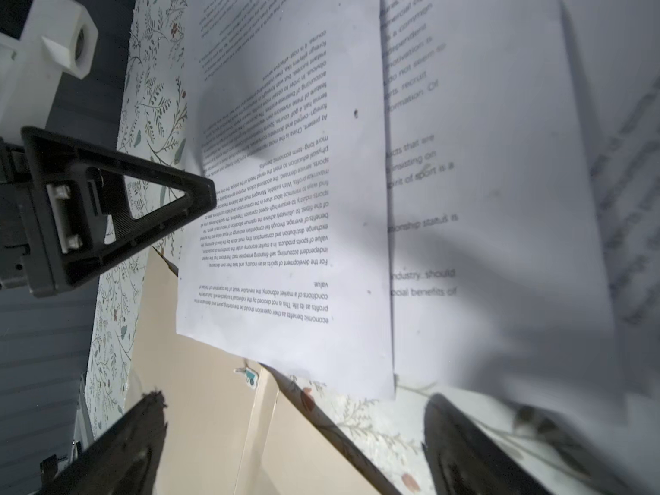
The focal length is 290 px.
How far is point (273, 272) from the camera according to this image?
18.1cm

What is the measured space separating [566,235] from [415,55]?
8.6cm

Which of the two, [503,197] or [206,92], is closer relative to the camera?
[503,197]

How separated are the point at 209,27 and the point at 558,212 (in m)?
0.288

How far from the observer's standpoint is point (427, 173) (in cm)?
12.3

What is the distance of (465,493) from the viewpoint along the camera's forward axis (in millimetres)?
85

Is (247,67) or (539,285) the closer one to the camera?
(539,285)

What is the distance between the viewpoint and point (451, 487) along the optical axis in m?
0.087

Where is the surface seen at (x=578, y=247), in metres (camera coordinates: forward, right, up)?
(0.094, 0.071, 0.000)

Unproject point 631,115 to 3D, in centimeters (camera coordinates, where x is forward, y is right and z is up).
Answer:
(8.9, 8.0, 3.3)

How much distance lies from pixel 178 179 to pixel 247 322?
9.8 cm

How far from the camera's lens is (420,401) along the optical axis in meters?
0.122

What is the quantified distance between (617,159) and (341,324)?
0.109m

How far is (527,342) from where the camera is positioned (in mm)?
101

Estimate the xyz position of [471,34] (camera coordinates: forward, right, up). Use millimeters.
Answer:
(114, 51, 74)

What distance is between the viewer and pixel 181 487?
0.802 ft

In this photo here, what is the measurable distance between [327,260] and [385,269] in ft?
0.108

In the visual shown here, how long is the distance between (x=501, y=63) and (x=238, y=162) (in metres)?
0.162

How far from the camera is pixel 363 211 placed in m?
0.141

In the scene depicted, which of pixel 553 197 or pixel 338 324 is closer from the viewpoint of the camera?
pixel 553 197

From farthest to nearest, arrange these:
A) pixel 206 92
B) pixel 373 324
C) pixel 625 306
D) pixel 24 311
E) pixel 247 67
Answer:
pixel 24 311, pixel 206 92, pixel 247 67, pixel 373 324, pixel 625 306

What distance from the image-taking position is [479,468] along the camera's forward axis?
0.075 metres

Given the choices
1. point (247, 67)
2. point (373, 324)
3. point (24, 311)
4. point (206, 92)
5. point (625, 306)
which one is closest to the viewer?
point (625, 306)
